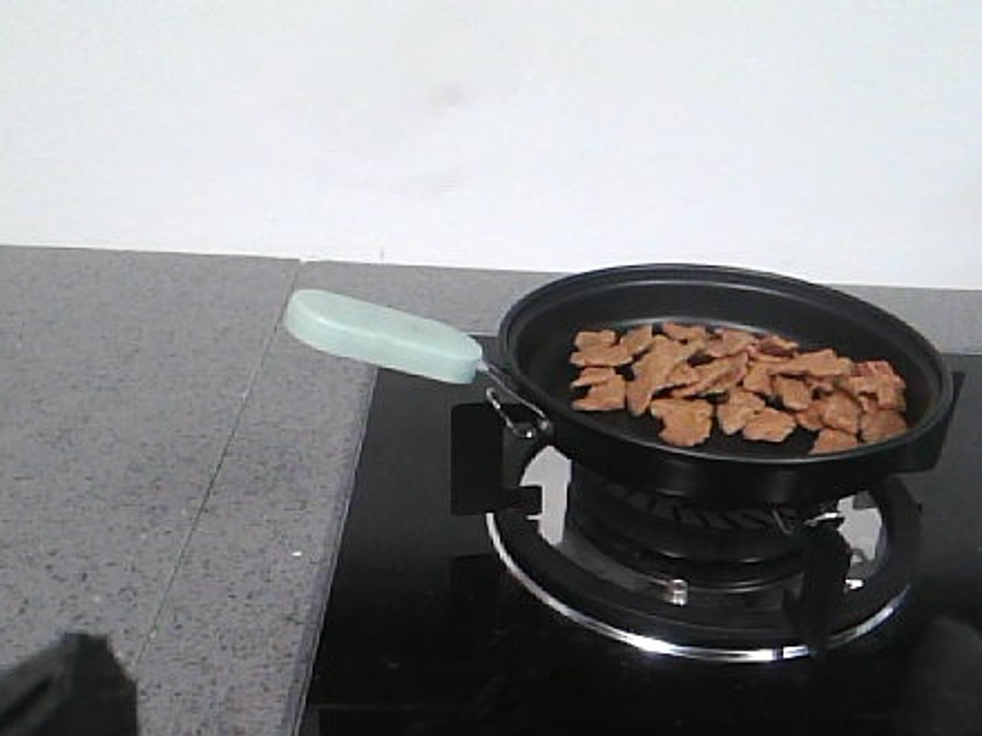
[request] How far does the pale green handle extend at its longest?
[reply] Approximately 2.5 inches
